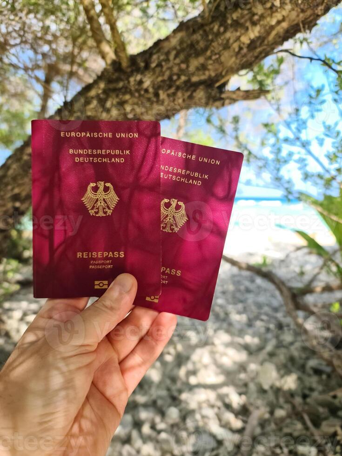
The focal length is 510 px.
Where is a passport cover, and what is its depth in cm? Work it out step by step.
Pixel: (94, 206)
Edge pixels: (90, 296), (98, 121)
Apparent size = √((98 - 90)² + (296 - 121)²) = 175 px
True size ≈ 12.4 cm
Distance = focal length · true size / apparent size = 510 · 12.4 / 175 = 36.1 cm
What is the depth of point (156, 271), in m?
0.370
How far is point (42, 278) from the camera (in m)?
0.365
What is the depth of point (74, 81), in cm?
48.4
